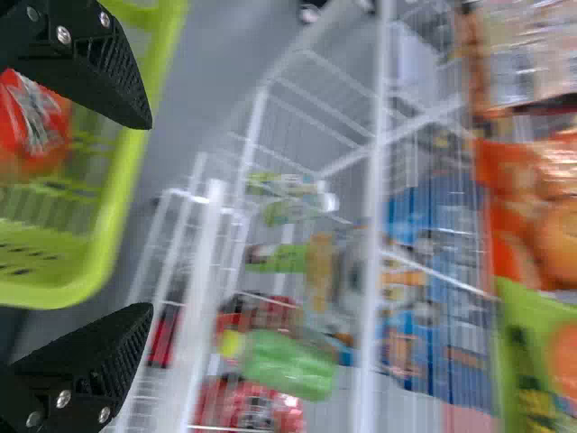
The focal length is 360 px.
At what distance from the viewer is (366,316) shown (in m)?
0.228

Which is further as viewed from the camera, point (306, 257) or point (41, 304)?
point (306, 257)

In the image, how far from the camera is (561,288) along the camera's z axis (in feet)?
0.967

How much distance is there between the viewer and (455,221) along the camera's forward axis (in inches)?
15.50

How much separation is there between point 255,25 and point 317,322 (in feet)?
4.697

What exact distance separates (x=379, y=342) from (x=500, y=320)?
0.139 m

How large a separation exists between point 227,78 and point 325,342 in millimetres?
1212

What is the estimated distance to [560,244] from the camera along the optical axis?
29.4 centimetres

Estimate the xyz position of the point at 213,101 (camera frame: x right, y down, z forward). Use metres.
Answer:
(-0.301, -0.431, 1.349)

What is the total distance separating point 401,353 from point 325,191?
44.8cm

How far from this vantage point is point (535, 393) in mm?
260

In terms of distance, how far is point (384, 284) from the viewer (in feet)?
1.409

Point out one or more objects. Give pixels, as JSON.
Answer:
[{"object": "red packet", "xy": [36, 122]}]

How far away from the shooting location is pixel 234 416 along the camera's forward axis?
0.506 meters

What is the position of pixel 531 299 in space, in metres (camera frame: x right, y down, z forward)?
(0.194, 0.069, 0.285)

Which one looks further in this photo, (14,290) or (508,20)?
(508,20)

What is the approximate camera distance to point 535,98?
0.343 metres

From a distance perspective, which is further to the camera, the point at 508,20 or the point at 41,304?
the point at 508,20
